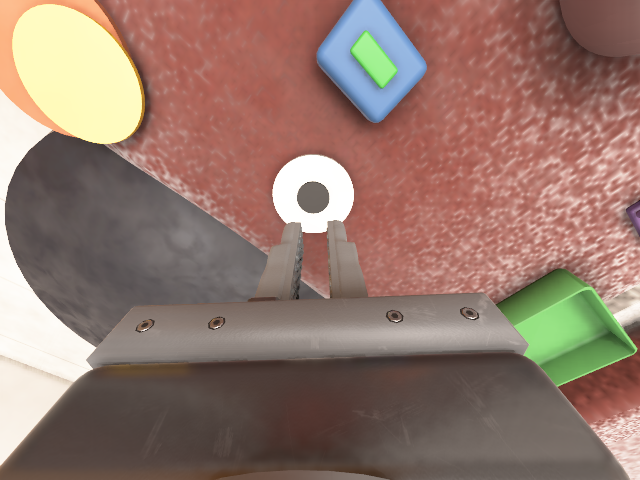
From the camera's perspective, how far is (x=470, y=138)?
19.6 centimetres

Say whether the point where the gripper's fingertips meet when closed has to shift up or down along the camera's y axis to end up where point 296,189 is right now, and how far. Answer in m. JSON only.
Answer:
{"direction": "up", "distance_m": 0.039}

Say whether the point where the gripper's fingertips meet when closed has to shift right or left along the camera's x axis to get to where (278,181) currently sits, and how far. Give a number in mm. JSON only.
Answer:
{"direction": "left", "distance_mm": 31}

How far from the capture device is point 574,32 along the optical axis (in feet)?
0.52

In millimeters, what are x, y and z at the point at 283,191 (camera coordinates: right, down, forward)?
(-31, -41, 212)

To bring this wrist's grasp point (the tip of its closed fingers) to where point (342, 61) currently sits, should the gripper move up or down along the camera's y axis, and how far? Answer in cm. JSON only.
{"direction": "up", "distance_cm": 10.6}

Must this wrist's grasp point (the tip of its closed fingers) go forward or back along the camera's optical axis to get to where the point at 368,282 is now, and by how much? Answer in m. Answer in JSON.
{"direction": "forward", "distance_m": 0.102}

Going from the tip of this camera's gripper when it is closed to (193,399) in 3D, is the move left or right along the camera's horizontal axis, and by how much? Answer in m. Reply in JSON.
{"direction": "left", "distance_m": 0.023}

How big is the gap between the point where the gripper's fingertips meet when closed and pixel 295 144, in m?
0.08

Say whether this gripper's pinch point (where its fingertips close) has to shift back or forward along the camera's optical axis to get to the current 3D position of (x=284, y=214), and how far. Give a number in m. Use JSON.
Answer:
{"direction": "forward", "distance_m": 0.058}

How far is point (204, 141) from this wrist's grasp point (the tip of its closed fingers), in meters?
0.12

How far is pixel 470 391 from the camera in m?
0.05

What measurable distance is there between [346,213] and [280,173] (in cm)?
6.7

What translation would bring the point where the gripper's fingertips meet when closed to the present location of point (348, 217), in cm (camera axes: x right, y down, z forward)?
(3.0, -1.7, 6.5)

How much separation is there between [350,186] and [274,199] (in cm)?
6.6

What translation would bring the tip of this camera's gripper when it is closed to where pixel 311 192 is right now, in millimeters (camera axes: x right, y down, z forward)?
(-4, -37, 45)

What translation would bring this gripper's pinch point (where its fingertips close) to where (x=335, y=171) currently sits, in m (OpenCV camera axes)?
(0.016, -0.053, 0.040)

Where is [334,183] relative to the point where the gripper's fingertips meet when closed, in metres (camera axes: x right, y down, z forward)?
(0.016, -0.044, 0.045)

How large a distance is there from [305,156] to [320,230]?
0.07 meters

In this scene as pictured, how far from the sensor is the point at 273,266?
11.6 centimetres
